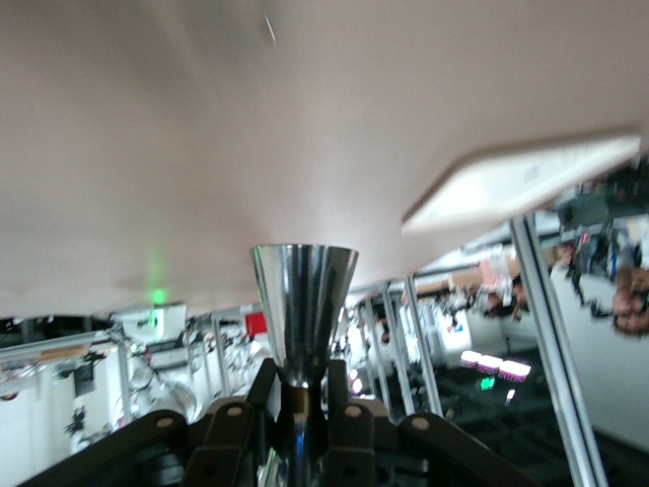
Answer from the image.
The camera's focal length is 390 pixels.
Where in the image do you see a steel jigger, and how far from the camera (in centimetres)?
[302, 309], 13.9cm
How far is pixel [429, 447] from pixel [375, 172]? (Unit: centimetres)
34.0cm
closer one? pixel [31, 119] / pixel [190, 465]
pixel [190, 465]
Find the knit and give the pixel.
No knit in view, so I can't say.
